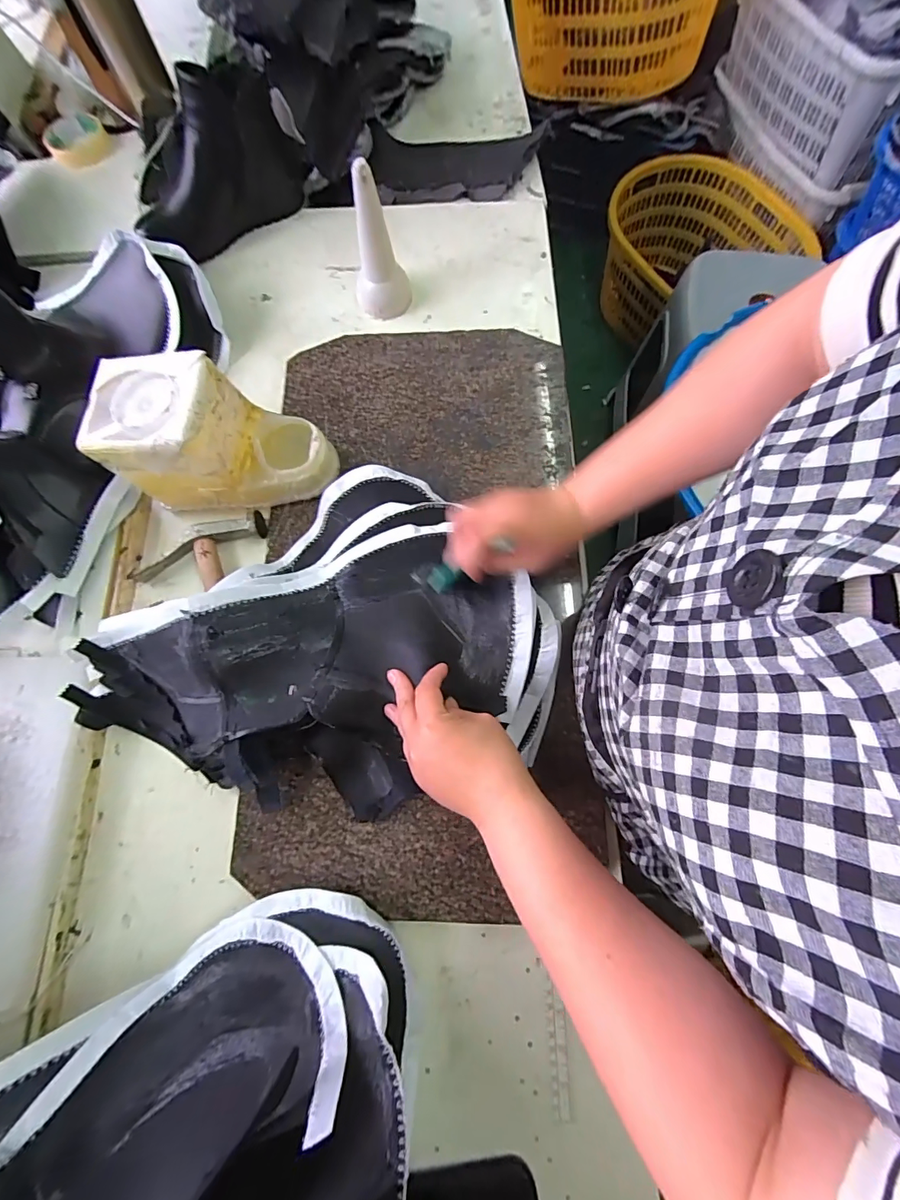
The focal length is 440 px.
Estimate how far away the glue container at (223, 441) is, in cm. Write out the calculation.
Opposite edges: (103, 360), (317, 497)
Actual size ≈ 26.2 cm
Apparent size = √((317 - 103)² + (497 - 360)²) = 254 px
Depth = focal length · actual size / apparent size = 440 · 26.2 / 254 = 45.4 cm
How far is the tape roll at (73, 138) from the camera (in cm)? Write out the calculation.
Opposite edges: (42, 141), (112, 141)
Actual size ≈ 10.9 cm
Apparent size = 112 - 42 = 70 px
Depth = focal length · actual size / apparent size = 440 · 10.9 / 70 = 68.5 cm
